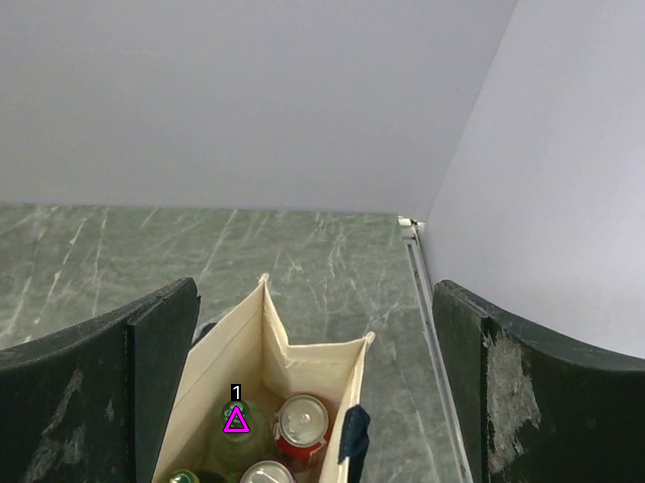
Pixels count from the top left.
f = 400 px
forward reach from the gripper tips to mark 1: 2.3 cm
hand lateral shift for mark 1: left by 8.6 cm
